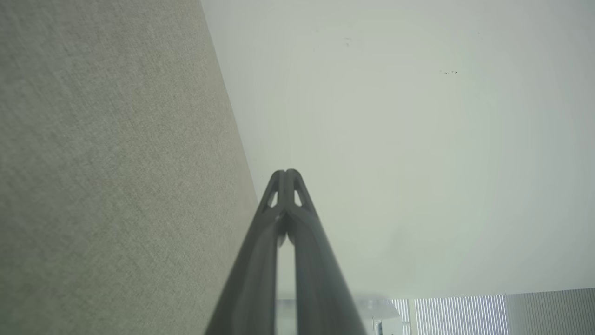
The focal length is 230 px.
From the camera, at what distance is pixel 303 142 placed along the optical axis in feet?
2.267

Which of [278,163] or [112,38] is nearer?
[112,38]

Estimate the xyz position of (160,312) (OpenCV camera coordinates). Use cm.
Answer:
(-11.9, 13.4, 19.6)

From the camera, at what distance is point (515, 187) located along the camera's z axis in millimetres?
764

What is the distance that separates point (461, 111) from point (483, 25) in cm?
21.5

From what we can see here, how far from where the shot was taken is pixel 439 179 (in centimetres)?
75.6

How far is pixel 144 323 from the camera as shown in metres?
0.179

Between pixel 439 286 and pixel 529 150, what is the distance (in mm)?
689

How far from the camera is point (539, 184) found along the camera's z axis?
748 mm

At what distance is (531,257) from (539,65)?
80.8cm

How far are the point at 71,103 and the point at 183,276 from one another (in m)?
0.181

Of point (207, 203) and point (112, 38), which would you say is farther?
point (207, 203)

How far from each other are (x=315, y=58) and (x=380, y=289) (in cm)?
108.0

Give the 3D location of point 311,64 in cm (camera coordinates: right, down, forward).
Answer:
(4.0, -23.8, 57.0)

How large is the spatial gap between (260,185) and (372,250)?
568mm

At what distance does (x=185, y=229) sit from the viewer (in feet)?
0.776

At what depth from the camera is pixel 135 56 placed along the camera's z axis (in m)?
0.187

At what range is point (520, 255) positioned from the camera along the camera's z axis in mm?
933

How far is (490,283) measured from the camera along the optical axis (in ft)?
3.300

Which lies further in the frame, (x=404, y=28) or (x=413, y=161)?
(x=413, y=161)

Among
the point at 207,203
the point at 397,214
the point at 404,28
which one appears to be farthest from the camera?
the point at 397,214

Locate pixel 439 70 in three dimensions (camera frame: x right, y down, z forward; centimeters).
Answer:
(36.4, -22.7, 57.1)

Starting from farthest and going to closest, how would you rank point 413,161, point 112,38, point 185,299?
point 413,161
point 185,299
point 112,38
